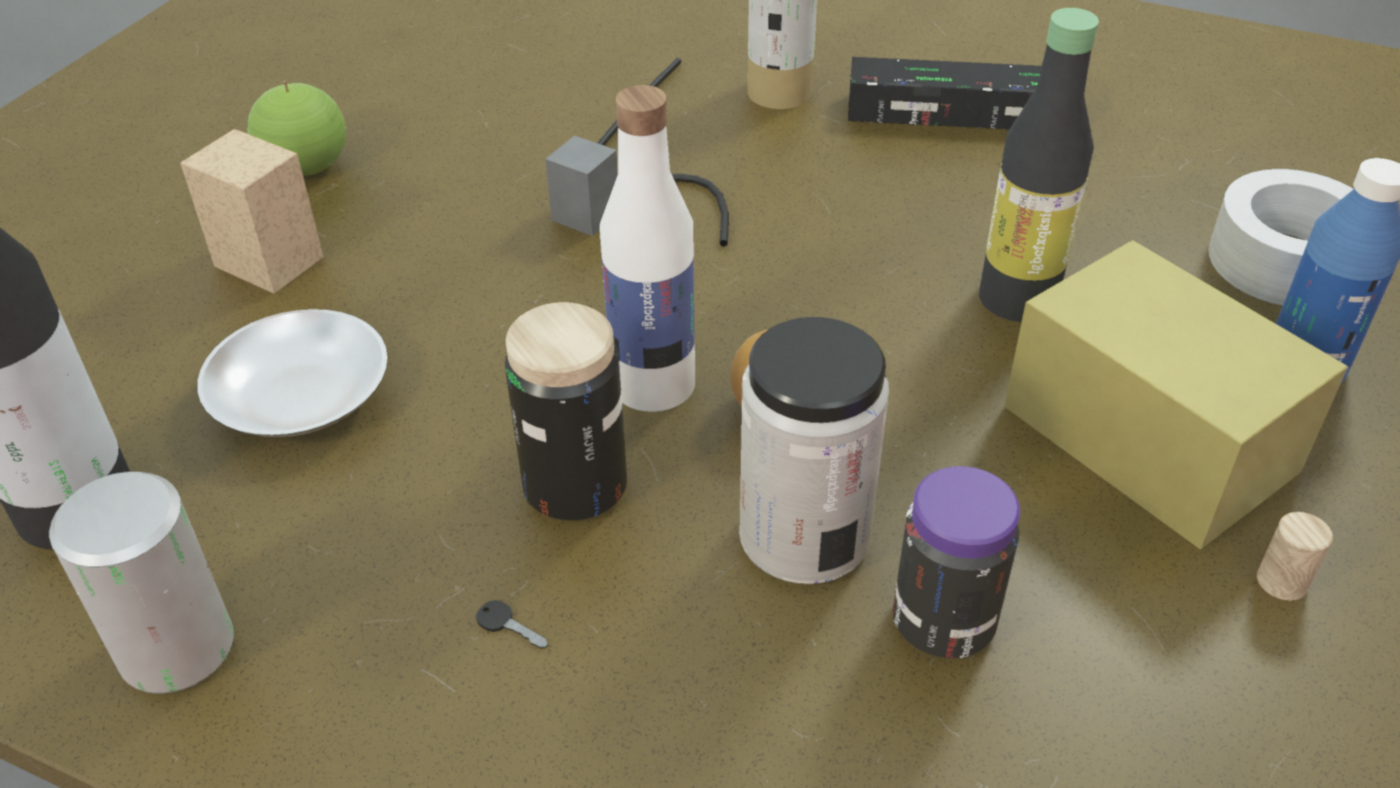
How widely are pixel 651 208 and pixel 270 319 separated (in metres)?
0.32

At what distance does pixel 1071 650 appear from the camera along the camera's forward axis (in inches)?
30.50

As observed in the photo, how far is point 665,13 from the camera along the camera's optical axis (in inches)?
53.00

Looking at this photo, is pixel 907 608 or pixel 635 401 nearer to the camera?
pixel 907 608

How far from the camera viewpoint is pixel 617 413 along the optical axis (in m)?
0.81

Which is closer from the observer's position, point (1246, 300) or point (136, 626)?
point (136, 626)

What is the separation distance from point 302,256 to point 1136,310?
62.2 centimetres

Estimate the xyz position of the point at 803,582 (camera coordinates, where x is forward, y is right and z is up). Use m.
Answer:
(0.804, 0.063, -0.115)

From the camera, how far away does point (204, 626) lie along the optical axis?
29.21 inches

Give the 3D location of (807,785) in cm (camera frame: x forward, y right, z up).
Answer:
(71.2, 5.8, -21.1)

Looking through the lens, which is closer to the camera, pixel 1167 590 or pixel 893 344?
pixel 1167 590

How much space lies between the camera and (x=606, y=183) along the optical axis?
1.06m

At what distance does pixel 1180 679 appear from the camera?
2.492 feet

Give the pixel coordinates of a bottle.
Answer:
(1347,265)

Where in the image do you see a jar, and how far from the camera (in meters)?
(811,448), 0.724 meters

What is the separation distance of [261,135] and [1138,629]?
778mm

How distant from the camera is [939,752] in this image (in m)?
0.73

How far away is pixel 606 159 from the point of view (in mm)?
1048

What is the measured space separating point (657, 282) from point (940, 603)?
0.27m
